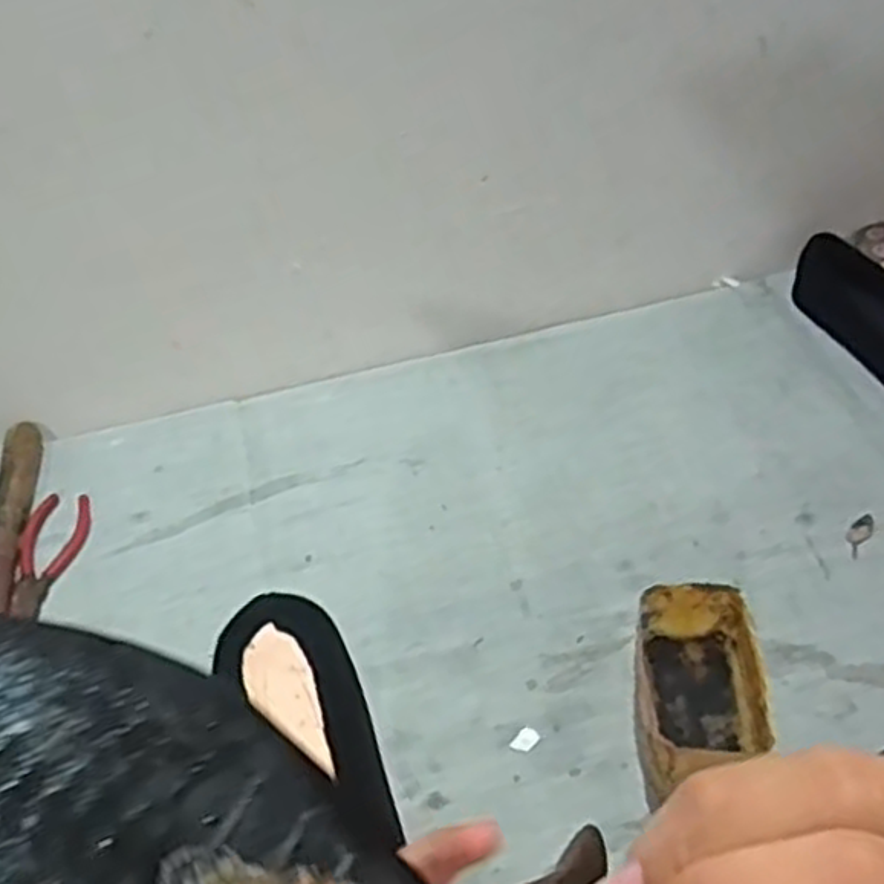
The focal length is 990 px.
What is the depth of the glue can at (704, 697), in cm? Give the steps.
Edges: (649, 587), (673, 791)
Physical size ≈ 13.0 cm
Size in the image = √((673 - 649)² + (791 - 587)²) = 205 px
Distance = focal length × physical size / size in the image = 990 × 13.0 / 205 = 62.8 cm
